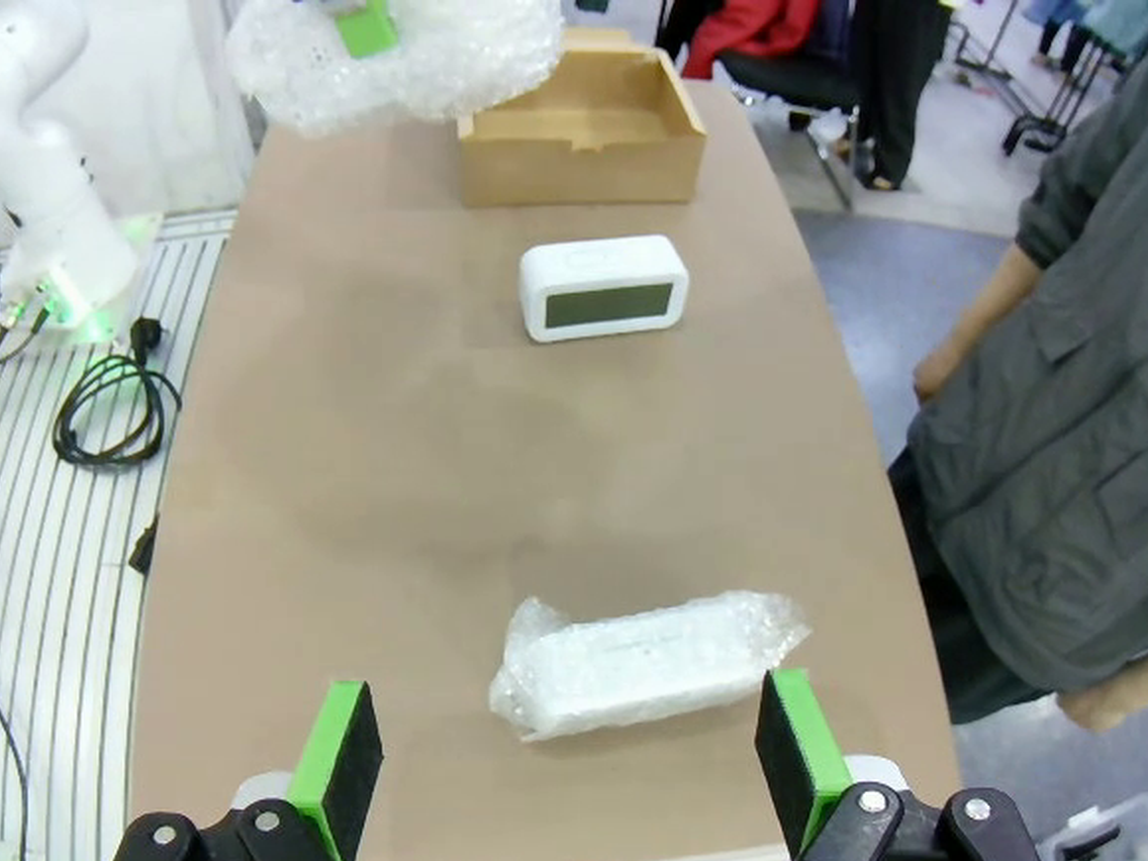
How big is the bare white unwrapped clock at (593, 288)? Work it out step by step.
Physical span ≈ 14.0 cm
Edge pixels: (520, 296), (688, 279)
Span in pixels = √((688 − 520)² + (296 − 279)²) = 169 px
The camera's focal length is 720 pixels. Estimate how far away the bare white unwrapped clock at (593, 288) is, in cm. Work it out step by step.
Depth = focal length × physical span / span in pixels = 720 × 14.0 / 169 = 59.6 cm
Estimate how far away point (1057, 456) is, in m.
0.496
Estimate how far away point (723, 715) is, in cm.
46.9
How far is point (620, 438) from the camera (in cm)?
57.1
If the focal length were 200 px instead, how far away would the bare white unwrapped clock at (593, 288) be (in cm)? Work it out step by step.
Depth = focal length × physical span / span in pixels = 200 × 14.0 / 169 = 16.6 cm
